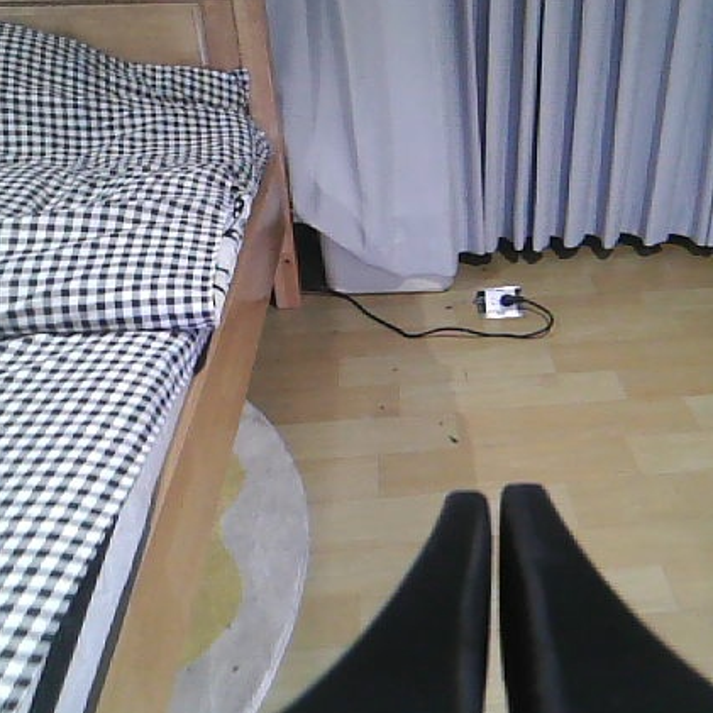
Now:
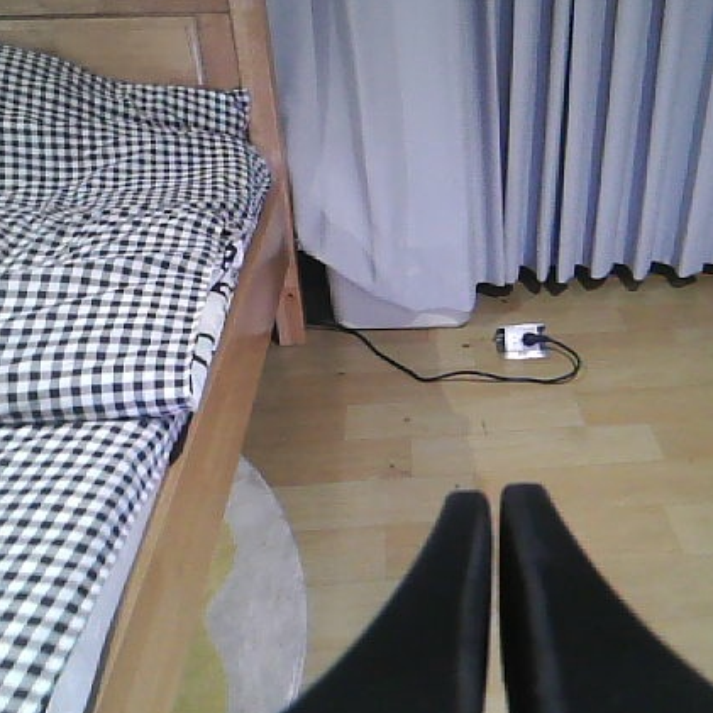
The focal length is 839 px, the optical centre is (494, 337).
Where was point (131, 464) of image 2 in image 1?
[166, 363]
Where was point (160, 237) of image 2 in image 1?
[179, 188]
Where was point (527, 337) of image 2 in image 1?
[505, 299]
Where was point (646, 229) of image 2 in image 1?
[614, 202]
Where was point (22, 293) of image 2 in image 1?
[68, 228]
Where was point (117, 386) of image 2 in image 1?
[153, 301]
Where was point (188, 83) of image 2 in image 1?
[193, 64]
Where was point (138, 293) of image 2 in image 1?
[165, 229]
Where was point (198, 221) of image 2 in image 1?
[212, 175]
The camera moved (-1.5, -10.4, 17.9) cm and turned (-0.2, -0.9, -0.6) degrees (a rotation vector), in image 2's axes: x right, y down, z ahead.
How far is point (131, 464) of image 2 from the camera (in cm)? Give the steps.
In image 1: (166, 363)
Lens distortion: small
With the camera's turn undone = (166, 363) rotated by (0.2, 0.9, 0.6) degrees = (181, 357)
Disparity in y = 357 - 464 = -107 px
Pixels from centre = 357 - 337 = 20 px
Depth = (focal length * move down - pixels from centre * move ahead) / disparity = (839 * (-10.4) - 20 * 17.9) / (-107) = (-8725.6 - 358) / (-107) = -9083.6 / (-107) = 84.9 cm
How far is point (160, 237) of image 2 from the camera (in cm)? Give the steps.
In image 1: (179, 188)
Lens distortion: small
With the camera's turn undone = (179, 188) rotated by (0.2, 0.9, 0.6) degrees = (195, 183)
Disparity in y = 183 - 237 = -54 px
Pixels from centre = 183 - 337 = -154 px
Depth = (focal length * move down - pixels from centre * move ahead) / disparity = (839 * (-10.4) - (-154) * 17.9) / (-54) = (-8725.6 - (-2756.6)) / (-54) = -5969 / (-54) = 110.5 cm
